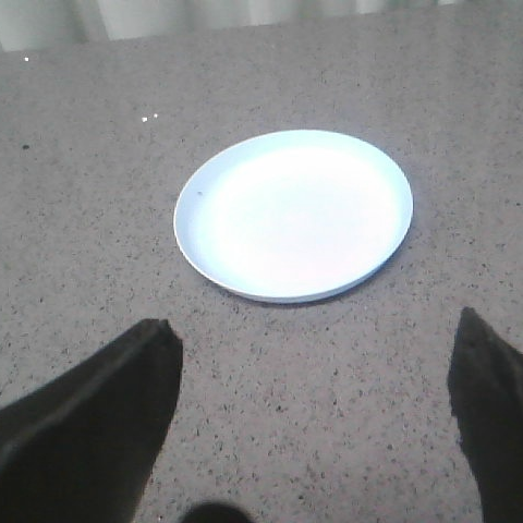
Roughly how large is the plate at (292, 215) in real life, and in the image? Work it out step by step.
True size ≈ 18.2 cm
Edge pixels: (174, 216), (411, 216)
Apparent size = 411 - 174 = 237 px
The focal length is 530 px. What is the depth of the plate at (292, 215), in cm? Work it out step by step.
Depth = focal length · true size / apparent size = 530 · 18.2 / 237 = 40.7 cm
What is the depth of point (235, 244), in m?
0.414
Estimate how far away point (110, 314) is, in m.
0.377
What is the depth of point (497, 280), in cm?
37.2
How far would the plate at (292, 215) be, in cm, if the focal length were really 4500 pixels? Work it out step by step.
Depth = focal length · true size / apparent size = 4500 · 18.2 / 237 = 345.6 cm
